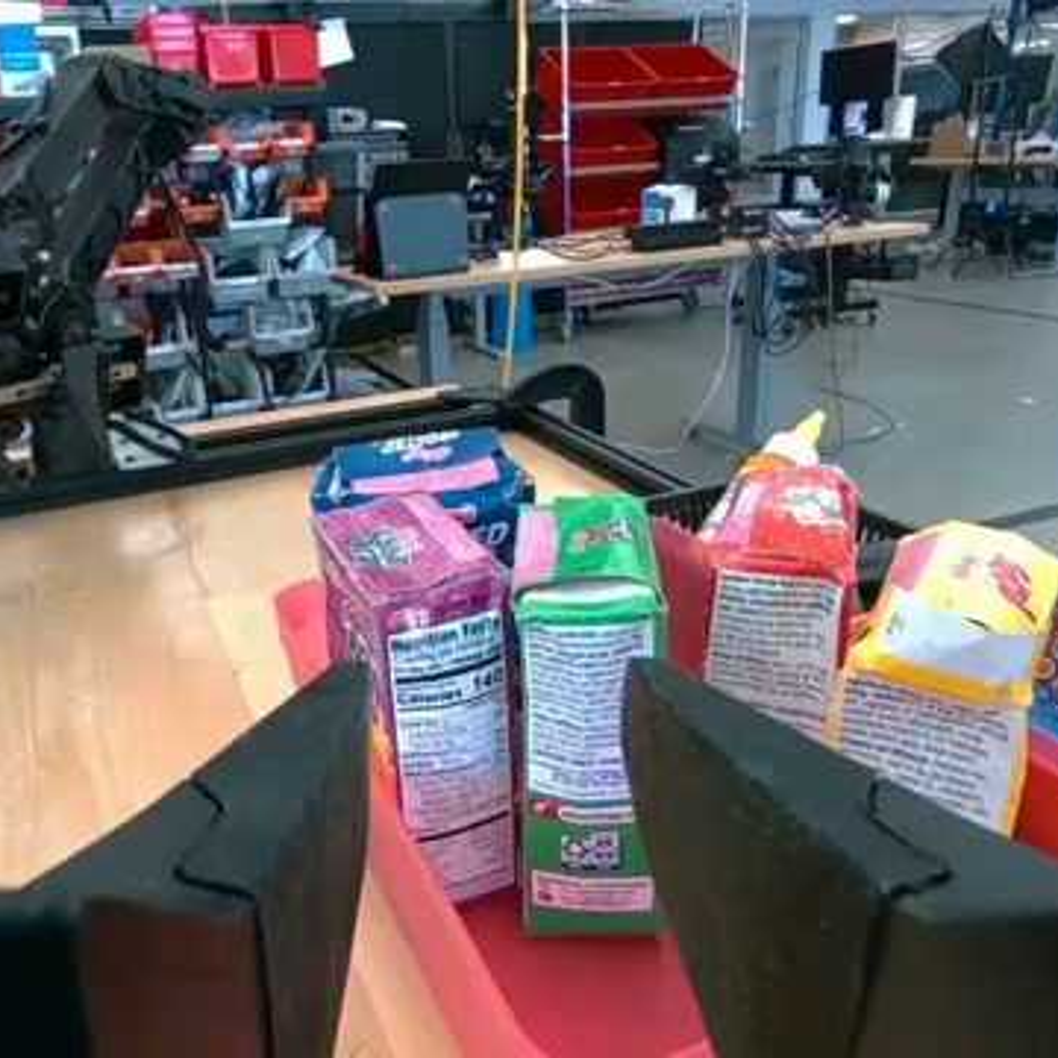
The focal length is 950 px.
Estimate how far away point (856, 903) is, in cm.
6.1
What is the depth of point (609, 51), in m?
3.50
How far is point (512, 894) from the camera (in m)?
0.30
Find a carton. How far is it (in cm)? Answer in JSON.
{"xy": [589, 598], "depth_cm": 23.8}
